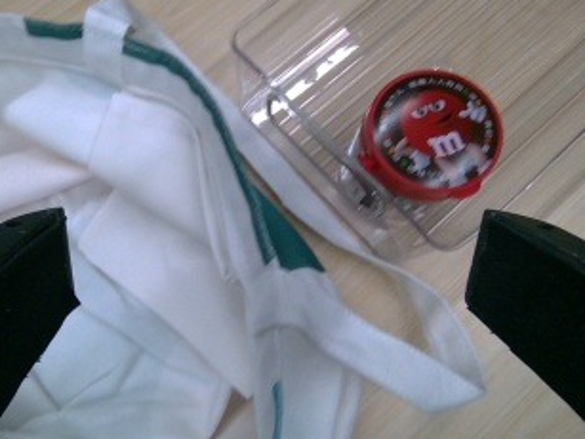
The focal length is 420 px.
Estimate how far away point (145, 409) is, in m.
0.237
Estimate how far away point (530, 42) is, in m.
0.294
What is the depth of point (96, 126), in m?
0.244
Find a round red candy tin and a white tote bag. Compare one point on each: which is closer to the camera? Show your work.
Round red candy tin: at (431, 132), depth ≈ 19.7 cm
White tote bag: at (25, 115), depth ≈ 25.2 cm
Depths: 19.7 < 25.2
Answer: round red candy tin
